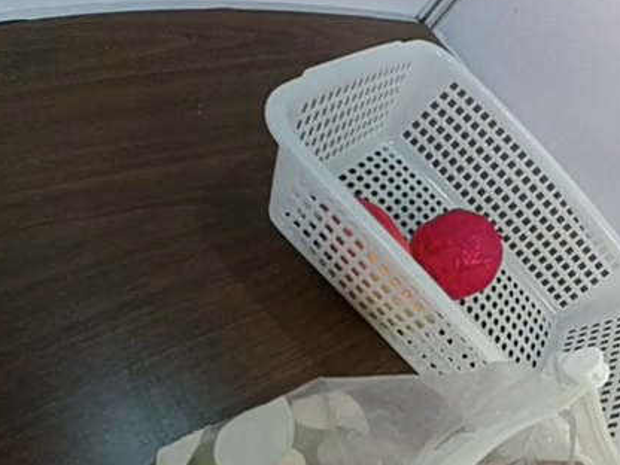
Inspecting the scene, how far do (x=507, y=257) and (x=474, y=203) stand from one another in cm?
6.4

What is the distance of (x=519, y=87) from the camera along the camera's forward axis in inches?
28.04

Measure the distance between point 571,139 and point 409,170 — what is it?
348 mm

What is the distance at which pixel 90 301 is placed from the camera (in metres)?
0.285

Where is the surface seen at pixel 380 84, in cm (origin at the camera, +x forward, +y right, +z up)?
(41.3, 5.8, 12.7)

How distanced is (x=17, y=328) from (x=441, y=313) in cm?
24.4

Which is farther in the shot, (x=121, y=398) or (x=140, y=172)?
(x=140, y=172)

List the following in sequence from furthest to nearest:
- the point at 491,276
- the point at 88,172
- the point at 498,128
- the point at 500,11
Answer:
1. the point at 500,11
2. the point at 498,128
3. the point at 491,276
4. the point at 88,172

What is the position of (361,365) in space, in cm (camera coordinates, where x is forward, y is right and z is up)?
(34.7, 3.6, -9.5)

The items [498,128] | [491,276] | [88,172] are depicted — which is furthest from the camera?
[498,128]

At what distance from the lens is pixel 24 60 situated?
35.7 cm

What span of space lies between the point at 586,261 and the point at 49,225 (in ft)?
1.536

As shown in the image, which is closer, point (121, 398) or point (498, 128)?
point (121, 398)

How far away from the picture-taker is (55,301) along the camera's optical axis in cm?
27.5

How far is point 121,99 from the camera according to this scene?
38.1 centimetres

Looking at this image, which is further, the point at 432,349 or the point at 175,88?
the point at 175,88

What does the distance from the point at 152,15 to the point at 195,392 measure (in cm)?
36.5

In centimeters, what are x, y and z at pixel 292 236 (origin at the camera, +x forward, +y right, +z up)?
(36.4, -1.2, -0.3)

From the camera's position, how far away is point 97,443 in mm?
242

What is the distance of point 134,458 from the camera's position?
0.810 feet

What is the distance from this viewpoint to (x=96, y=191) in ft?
1.074

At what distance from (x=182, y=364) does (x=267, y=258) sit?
104 mm

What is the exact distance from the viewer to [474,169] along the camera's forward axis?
18.79 inches
